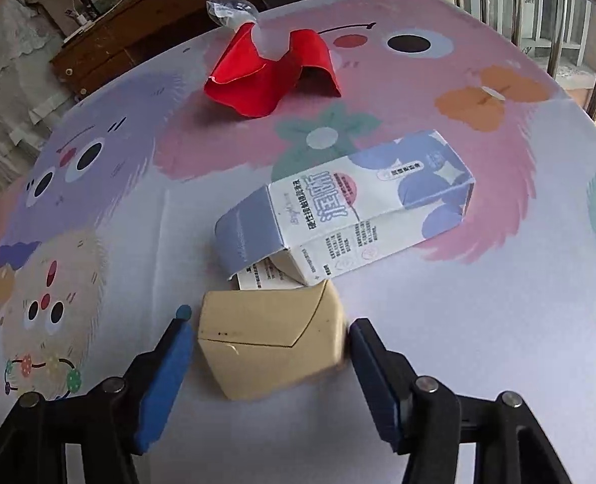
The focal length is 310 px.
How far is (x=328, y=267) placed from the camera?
134 mm

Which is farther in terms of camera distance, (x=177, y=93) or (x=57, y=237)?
(x=177, y=93)

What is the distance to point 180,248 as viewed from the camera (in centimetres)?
18.5

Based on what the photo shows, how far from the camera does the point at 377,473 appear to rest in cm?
9.9

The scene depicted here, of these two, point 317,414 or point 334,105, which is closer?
point 317,414

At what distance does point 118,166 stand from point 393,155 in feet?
0.838

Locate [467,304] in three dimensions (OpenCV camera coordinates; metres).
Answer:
(0.078, 0.028, 0.124)

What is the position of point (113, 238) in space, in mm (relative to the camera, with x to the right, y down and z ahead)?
(-142, -3, 210)

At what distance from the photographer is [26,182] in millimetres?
350

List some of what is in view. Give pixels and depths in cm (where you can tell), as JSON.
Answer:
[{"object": "crushed tan cardboard box", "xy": [272, 336], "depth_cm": 11.5}, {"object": "cartoon tablecloth", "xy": [481, 326], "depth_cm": 11.8}, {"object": "crumpled red wrapper", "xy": [270, 70], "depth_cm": 22.5}, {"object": "clear plastic bag", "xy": [229, 9]}, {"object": "flattened blue-and-white carton", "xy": [344, 205], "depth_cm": 12.0}]

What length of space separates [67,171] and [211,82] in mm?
252

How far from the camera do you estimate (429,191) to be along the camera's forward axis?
11.5 cm

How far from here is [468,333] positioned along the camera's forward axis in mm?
118

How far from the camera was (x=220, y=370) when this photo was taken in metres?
0.119

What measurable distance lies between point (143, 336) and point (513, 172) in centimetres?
24.0

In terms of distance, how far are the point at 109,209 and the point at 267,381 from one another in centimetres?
20.5

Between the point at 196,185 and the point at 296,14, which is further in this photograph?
the point at 296,14

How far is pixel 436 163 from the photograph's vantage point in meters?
0.120
